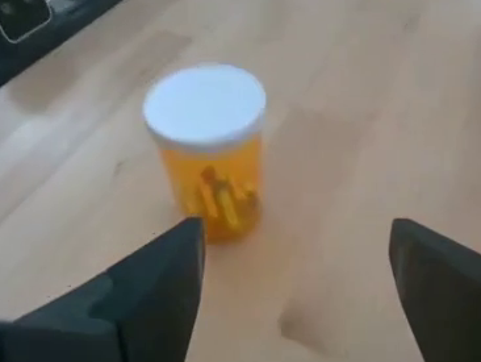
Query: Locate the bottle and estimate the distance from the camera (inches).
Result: (205, 148), 5.6 inches
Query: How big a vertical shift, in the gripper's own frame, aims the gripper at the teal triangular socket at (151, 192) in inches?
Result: No teal triangular socket visible.
